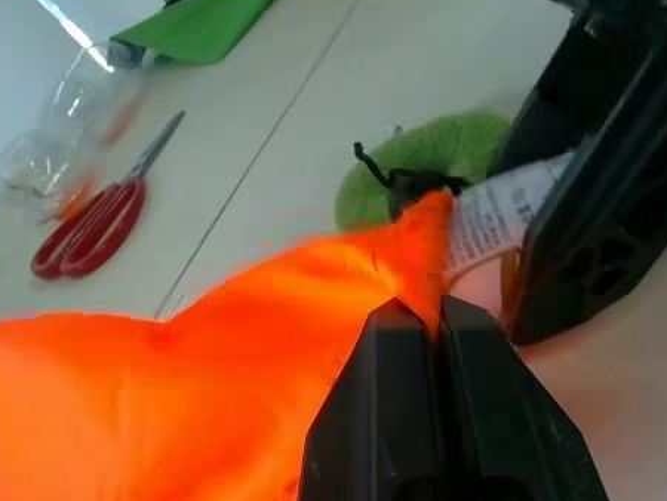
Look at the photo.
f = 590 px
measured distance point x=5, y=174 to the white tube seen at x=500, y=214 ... 41.7 cm
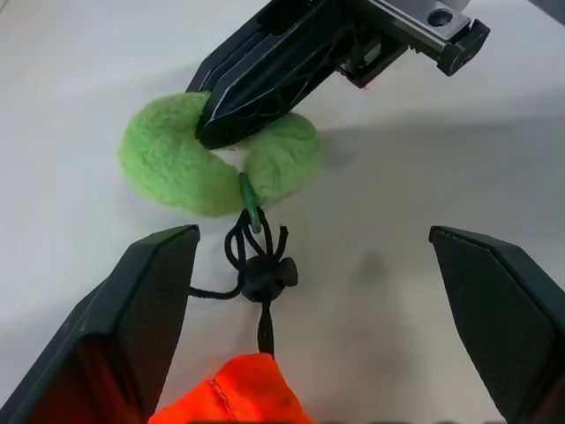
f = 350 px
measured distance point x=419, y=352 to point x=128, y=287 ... 9.6 cm
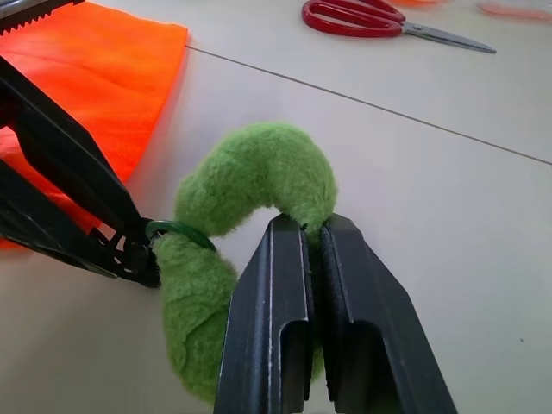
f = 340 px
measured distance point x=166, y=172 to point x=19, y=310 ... 8.3 cm
